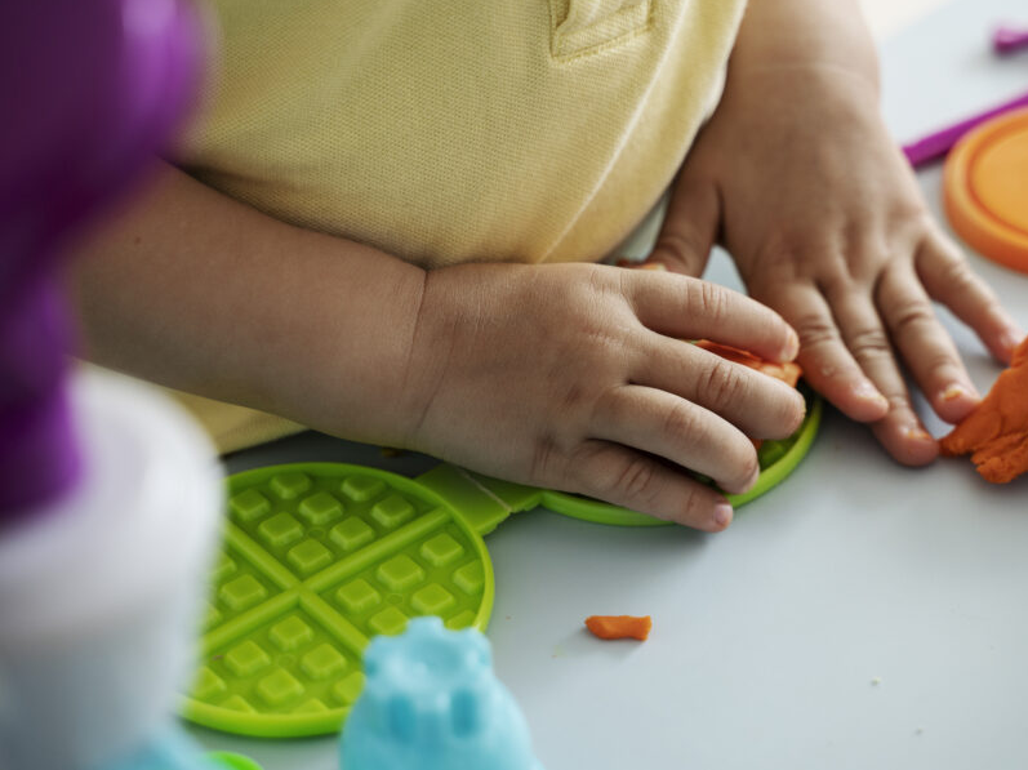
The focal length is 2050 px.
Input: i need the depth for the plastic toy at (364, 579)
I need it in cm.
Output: about 46.3 centimeters
